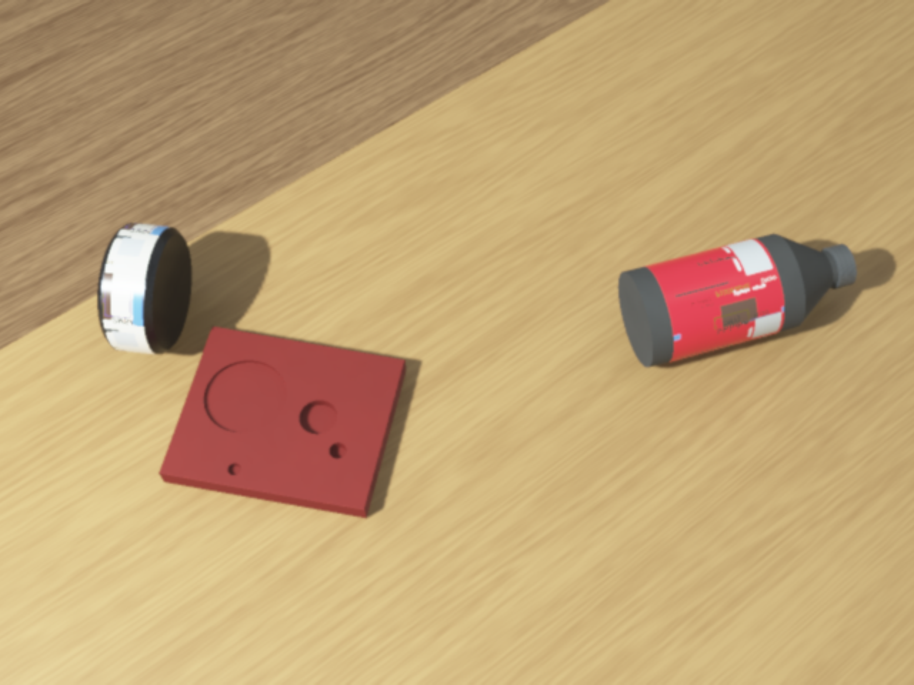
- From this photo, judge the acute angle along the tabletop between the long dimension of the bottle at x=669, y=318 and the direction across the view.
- 16°
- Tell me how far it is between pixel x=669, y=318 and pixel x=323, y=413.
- 237 mm
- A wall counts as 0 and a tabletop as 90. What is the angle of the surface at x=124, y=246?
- 82°
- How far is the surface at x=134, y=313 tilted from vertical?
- 38°
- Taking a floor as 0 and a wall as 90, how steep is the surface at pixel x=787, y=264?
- 11°
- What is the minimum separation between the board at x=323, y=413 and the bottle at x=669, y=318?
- 154 mm
